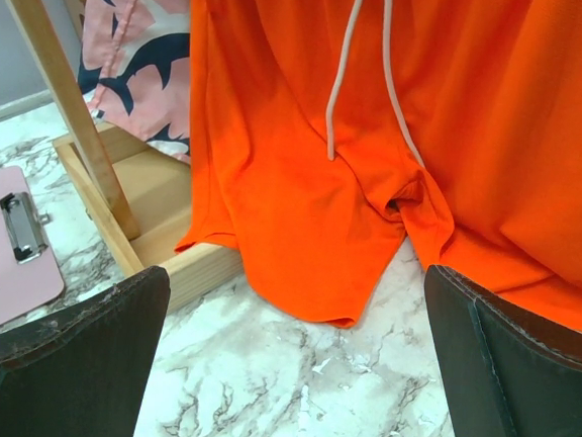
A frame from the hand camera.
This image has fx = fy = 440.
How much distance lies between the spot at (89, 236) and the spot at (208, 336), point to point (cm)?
17.8
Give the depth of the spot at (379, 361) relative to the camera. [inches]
14.4
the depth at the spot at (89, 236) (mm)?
464
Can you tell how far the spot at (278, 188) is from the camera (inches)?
16.8
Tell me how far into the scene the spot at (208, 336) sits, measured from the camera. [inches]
15.2
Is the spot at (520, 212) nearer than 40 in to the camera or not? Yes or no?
yes
